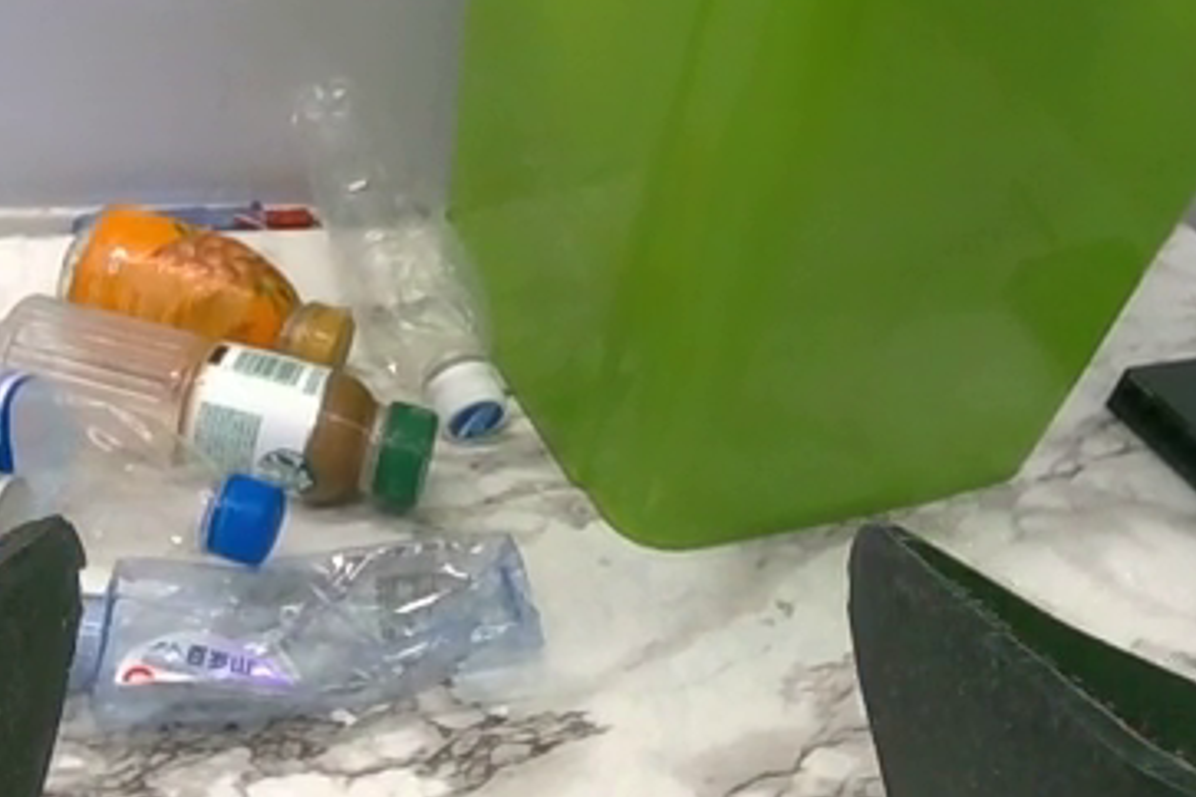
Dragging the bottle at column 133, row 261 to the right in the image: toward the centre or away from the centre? Toward the centre.
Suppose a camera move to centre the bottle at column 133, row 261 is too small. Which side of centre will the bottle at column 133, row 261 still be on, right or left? Left.
